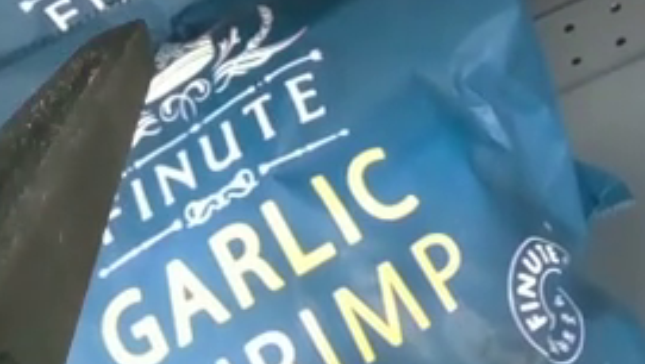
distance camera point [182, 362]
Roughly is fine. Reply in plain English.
The distance from the camera to point [182, 362] is 19 centimeters.
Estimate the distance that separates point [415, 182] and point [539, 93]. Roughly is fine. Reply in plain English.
The distance from point [415, 182] to point [539, 93] is 6 centimeters.
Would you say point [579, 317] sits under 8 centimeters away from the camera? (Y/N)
N
